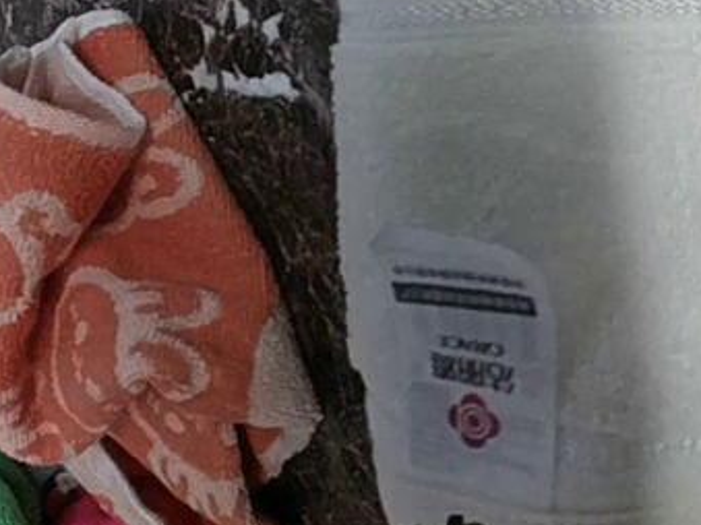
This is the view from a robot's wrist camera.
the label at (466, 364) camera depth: 5.5 inches
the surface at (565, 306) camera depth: 4.8 inches
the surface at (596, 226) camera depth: 4.5 inches
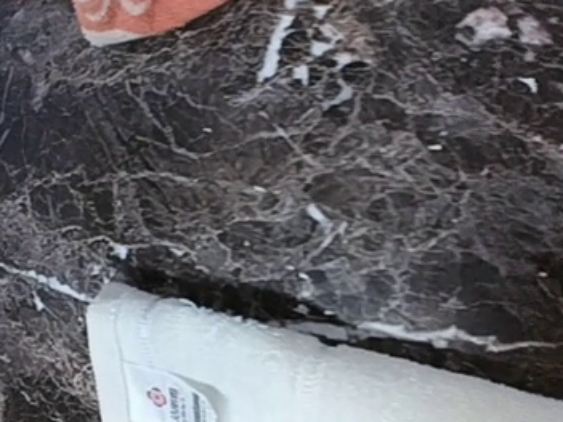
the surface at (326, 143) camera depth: 7.2 inches
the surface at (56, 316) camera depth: 10.1 inches
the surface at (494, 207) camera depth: 6.2 inches
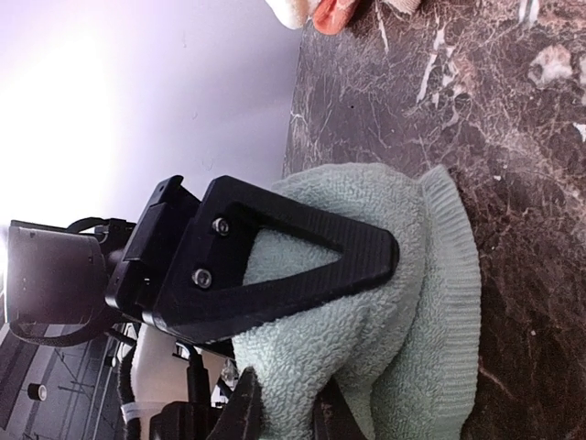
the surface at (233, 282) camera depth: 4.3 inches
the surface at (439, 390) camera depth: 3.3 inches
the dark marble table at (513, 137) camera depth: 3.1 inches
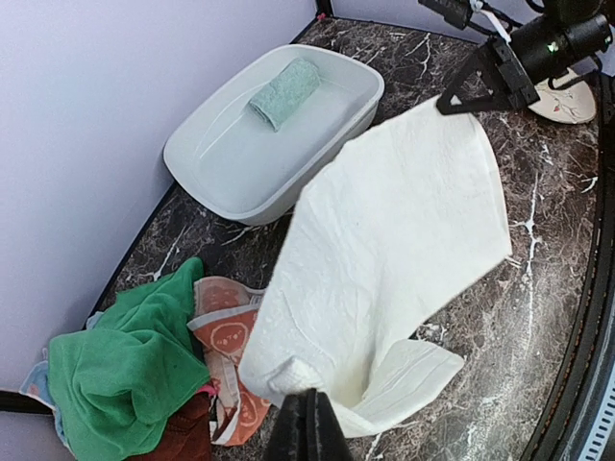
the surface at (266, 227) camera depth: 20.3 inches
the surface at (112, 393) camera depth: 10.9 inches
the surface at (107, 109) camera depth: 17.7 inches
